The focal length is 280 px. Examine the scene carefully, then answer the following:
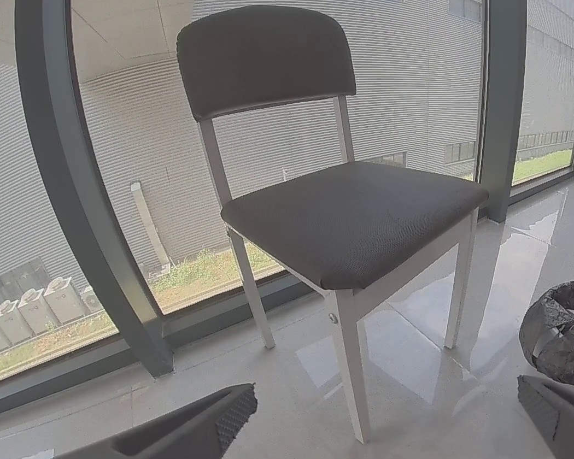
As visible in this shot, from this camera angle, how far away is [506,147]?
0.948 m

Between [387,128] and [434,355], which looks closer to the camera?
[434,355]

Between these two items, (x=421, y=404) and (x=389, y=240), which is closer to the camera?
(x=389, y=240)

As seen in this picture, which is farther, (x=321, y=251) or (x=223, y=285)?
(x=223, y=285)

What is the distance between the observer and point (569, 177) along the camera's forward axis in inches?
54.95

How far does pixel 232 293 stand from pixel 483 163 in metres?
1.208

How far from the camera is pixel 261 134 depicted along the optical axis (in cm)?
78.3

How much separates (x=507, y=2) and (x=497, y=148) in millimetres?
644

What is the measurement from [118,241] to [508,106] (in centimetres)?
144.7

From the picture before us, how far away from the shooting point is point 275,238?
0.383 m

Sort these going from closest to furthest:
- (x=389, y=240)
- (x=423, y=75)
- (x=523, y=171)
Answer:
(x=389, y=240)
(x=423, y=75)
(x=523, y=171)

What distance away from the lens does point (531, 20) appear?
0.872m

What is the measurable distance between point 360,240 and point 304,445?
469 millimetres

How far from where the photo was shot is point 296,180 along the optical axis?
1.958ft

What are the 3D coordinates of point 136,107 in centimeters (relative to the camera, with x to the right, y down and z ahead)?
(-38.7, -29.7, 67.8)

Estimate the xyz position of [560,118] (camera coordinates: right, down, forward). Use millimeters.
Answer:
(1727, -796, 1221)

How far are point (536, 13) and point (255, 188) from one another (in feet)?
5.410

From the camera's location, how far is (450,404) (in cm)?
47.9

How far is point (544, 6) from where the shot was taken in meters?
0.857

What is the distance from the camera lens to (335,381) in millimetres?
627

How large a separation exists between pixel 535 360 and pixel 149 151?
0.979 meters

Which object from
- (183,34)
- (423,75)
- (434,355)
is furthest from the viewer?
(423,75)

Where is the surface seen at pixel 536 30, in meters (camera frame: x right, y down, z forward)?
(1.180, -1.095, 0.902)
